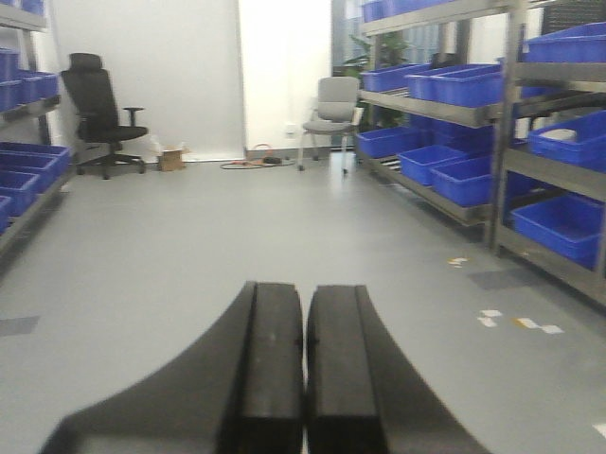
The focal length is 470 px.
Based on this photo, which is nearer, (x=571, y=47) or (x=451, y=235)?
(x=571, y=47)

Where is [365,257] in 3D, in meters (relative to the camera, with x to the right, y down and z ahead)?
(0.375, 0.273, 2.434)

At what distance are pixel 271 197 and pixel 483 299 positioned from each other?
1.84 meters

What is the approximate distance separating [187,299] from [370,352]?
2103 mm

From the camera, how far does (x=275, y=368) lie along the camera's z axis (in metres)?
0.08

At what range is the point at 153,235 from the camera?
9.276 ft

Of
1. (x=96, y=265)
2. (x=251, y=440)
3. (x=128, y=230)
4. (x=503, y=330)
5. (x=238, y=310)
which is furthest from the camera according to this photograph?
(x=128, y=230)

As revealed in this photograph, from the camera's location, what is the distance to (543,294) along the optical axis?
2.06m

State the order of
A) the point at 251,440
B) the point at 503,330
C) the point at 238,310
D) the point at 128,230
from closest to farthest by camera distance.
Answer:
the point at 251,440, the point at 238,310, the point at 503,330, the point at 128,230

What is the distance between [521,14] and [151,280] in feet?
6.91

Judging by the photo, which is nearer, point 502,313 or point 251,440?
point 251,440

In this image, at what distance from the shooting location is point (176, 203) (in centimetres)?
341.7

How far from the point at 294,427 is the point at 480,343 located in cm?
184.4

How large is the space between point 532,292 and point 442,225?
823 millimetres

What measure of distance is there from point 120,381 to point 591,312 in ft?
5.96

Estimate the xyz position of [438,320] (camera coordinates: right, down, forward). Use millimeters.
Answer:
(583, 460, 1881)

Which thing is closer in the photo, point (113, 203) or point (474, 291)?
point (474, 291)

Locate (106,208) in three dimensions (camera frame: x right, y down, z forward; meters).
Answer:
(-1.329, 0.023, 3.356)

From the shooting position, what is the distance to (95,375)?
161.1cm

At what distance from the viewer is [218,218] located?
3.10 meters

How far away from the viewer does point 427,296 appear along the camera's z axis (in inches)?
80.42

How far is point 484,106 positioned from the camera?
2.45 m

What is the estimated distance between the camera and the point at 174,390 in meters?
0.07
